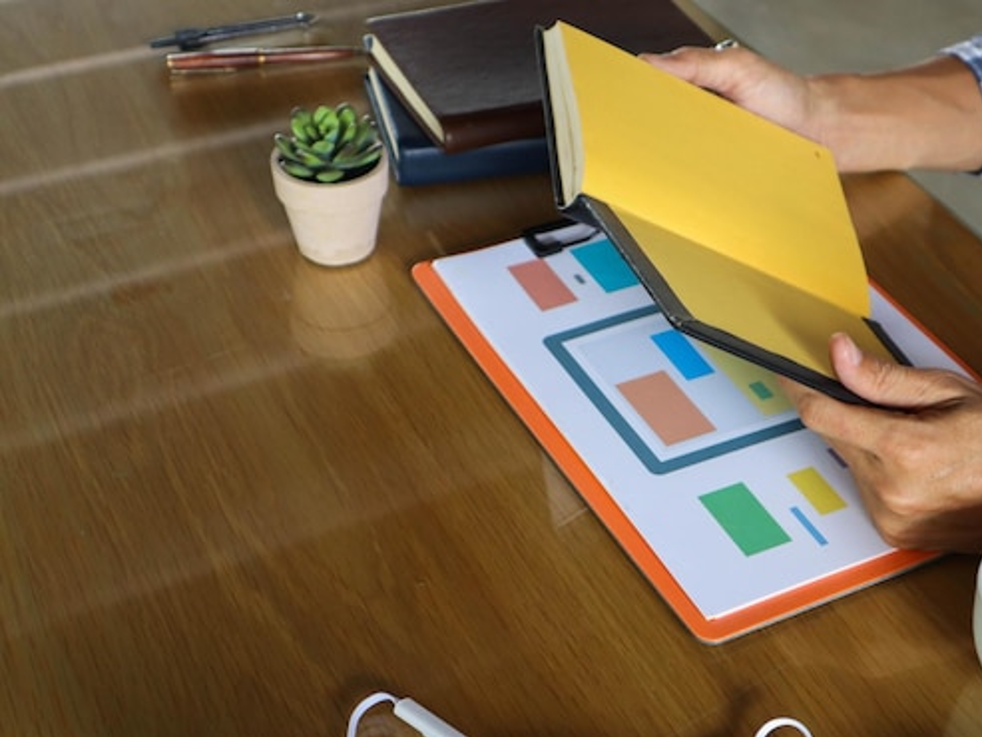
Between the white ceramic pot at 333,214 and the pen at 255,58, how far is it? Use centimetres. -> 22.5 centimetres
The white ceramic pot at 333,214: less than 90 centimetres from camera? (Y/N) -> N
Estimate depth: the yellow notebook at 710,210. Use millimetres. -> 1204 millimetres
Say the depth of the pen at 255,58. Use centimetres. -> 144.4 centimetres
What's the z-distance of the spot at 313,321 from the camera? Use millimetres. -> 1257 millimetres
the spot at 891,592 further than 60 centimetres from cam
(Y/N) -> Y
